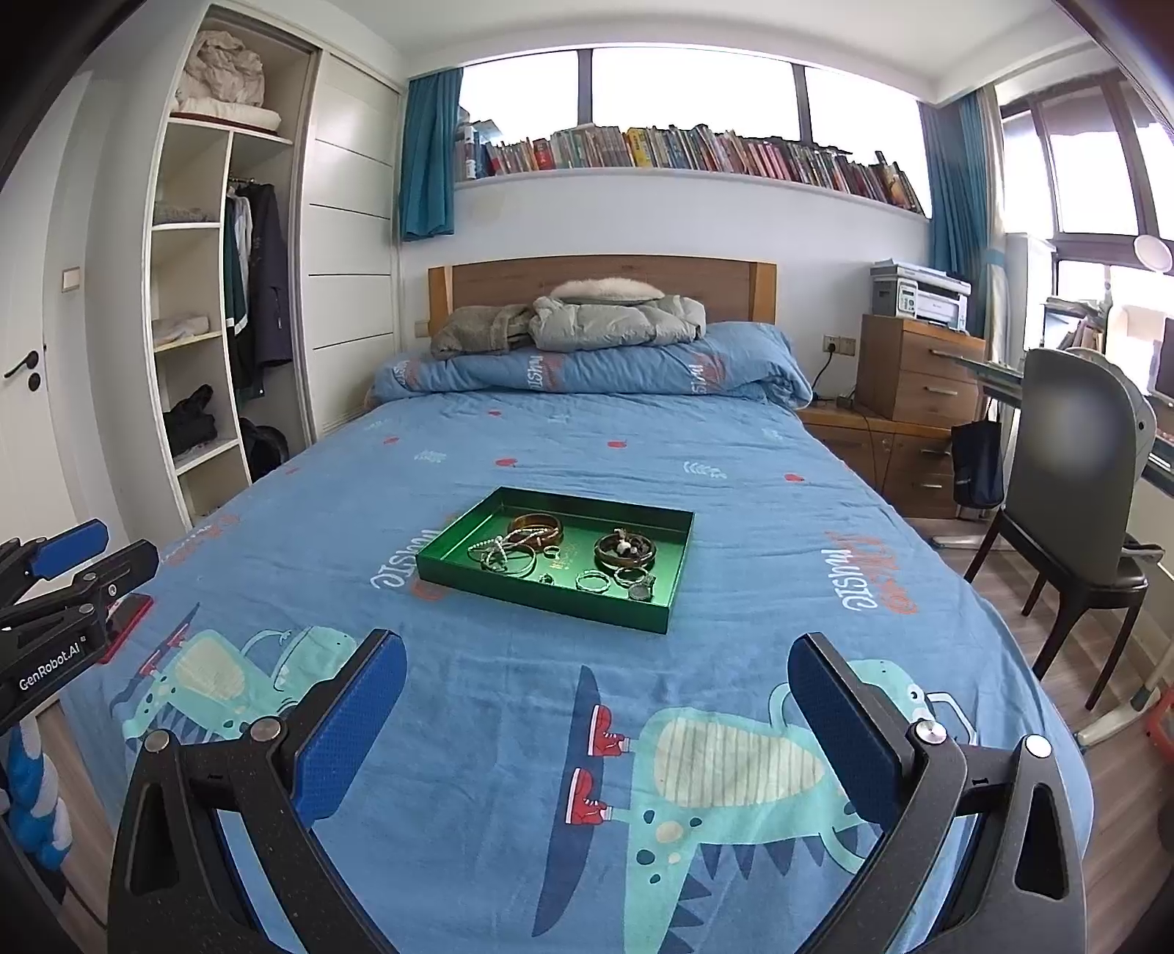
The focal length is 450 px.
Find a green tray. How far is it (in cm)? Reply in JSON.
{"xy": [442, 561], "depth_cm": 49.2}
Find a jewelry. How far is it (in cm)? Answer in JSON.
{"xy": [588, 574], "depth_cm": 52.8}
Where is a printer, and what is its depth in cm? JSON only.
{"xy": [907, 289], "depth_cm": 139.3}
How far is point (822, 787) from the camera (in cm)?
26.4
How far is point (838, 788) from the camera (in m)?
0.259
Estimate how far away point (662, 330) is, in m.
1.441
